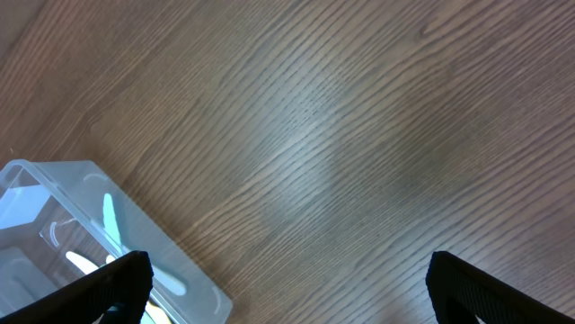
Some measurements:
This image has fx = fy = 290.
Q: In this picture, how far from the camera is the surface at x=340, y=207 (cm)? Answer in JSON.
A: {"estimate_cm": 35.2}
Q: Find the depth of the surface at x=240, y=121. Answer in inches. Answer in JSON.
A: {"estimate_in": 14.4}
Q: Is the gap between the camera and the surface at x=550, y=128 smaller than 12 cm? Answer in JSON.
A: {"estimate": false}
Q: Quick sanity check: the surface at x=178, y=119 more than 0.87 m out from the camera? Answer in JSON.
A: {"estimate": false}
